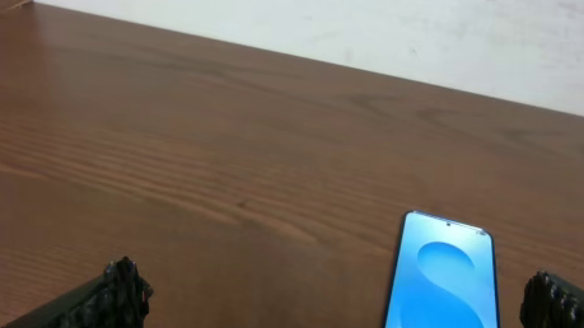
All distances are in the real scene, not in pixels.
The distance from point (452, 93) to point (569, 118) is 6.6 inches.
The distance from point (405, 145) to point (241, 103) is 7.5 inches.
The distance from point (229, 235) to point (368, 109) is 10.1 inches.
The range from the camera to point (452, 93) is 22.2 inches.
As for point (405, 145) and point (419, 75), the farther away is point (419, 75).
